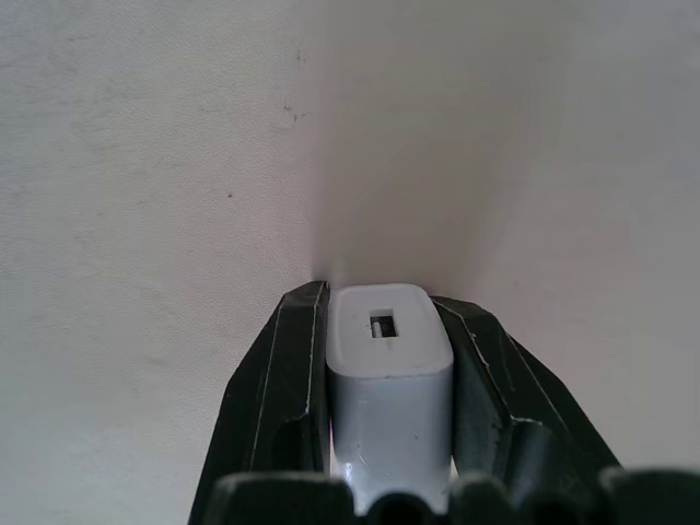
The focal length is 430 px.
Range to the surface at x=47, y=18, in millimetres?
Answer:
From the lens, the surface at x=47, y=18 is about 80 mm away.
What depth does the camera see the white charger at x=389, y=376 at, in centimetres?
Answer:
The camera is separated from the white charger at x=389, y=376 by 7.2 cm.
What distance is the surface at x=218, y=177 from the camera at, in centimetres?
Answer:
The surface at x=218, y=177 has a depth from the camera of 9.0 cm.
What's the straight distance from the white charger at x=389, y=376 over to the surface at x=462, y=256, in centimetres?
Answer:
The distance separating the white charger at x=389, y=376 and the surface at x=462, y=256 is roughly 3.7 cm.
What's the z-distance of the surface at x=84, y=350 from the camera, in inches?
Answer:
The surface at x=84, y=350 sits 4.2 in from the camera.
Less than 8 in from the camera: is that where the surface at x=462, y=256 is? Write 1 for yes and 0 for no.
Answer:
1
